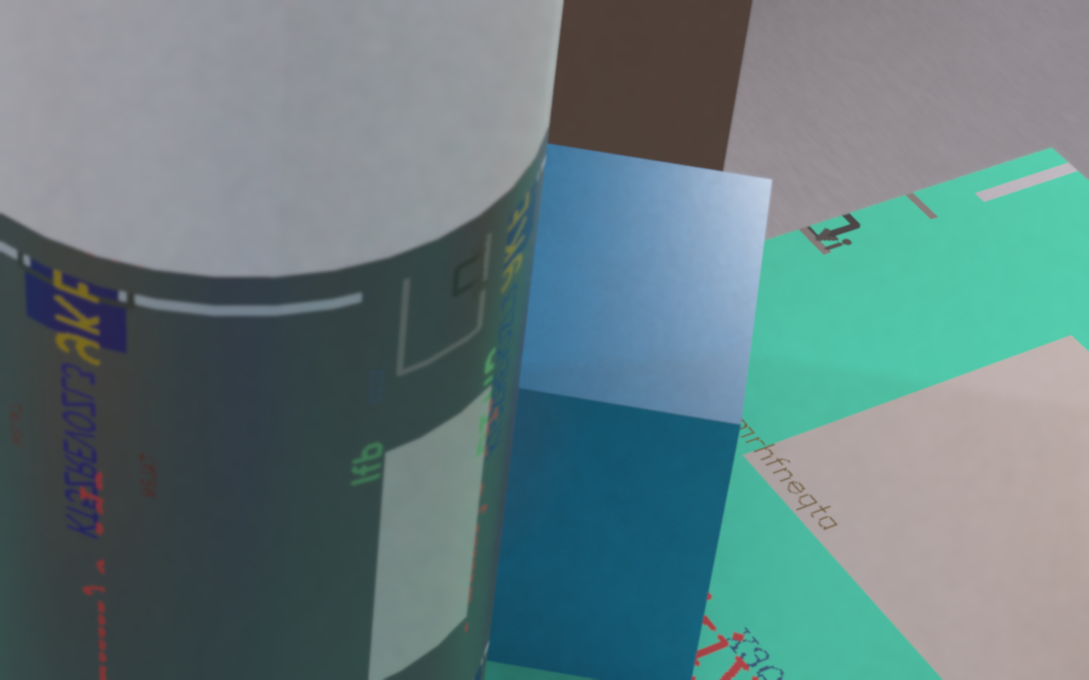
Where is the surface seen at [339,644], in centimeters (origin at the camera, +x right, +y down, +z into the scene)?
(-2.6, 3.9, 34.1)

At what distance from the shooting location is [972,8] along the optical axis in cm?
224.4

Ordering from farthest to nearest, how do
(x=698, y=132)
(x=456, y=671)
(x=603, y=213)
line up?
(x=698, y=132) > (x=603, y=213) > (x=456, y=671)

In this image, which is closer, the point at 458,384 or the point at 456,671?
the point at 458,384

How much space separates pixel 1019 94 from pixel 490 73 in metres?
1.908

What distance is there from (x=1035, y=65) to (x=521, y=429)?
1827 millimetres

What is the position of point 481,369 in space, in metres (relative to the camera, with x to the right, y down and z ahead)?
(-0.008, 0.004, 0.328)

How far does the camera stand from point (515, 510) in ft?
1.424

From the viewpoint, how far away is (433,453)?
329 mm

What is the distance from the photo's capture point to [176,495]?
0.319 metres

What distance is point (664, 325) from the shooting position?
0.431 m

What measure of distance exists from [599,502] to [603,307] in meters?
0.031

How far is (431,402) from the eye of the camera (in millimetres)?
322

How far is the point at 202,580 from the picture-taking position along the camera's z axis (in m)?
0.328

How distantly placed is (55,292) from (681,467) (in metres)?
0.144

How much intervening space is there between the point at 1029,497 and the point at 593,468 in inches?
4.41

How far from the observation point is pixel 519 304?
13.10 inches

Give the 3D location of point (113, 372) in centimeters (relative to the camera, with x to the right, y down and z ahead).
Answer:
(-4.9, 0.4, 30.8)

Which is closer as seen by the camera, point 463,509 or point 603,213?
point 463,509

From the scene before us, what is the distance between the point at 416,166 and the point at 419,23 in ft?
0.063

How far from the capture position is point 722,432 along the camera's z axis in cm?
41.7

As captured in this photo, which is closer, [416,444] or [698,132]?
[416,444]

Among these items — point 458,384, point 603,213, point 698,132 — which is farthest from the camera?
point 698,132
